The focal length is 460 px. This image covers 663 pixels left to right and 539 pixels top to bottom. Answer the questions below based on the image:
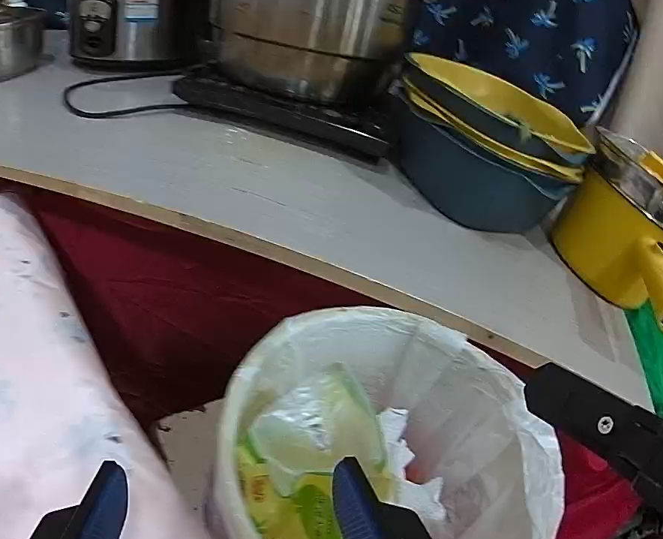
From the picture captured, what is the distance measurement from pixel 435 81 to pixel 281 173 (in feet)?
0.625

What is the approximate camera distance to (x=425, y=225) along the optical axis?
0.476 meters

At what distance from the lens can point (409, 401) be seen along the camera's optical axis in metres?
0.404

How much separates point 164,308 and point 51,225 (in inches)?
7.81

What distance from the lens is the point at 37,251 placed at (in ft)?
1.139

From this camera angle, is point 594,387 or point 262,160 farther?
point 262,160

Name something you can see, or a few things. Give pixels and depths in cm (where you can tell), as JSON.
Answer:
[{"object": "yellow pot", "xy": [624, 227]}, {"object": "white paper towel", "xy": [399, 453]}, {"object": "white-lined trash bin", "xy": [489, 385], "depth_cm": 35.6}, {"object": "counter", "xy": [226, 175], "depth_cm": 44.5}, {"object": "yellow-green plastic bag", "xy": [301, 453], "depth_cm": 24.6}]

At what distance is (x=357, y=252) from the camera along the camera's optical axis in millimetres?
398

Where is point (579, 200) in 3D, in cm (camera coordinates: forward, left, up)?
(50.2, -30.5, 9.4)

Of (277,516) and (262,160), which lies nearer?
(277,516)

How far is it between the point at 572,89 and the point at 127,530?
0.810m

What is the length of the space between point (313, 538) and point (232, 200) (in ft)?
0.957

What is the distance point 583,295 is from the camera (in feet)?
1.594

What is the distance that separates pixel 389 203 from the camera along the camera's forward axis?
49.0 cm

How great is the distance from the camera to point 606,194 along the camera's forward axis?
0.460m

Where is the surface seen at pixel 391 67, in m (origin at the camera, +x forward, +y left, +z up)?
(0.559, -0.087, 0.262)

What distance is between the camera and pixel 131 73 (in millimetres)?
650

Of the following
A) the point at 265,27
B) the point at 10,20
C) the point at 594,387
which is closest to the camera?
the point at 594,387
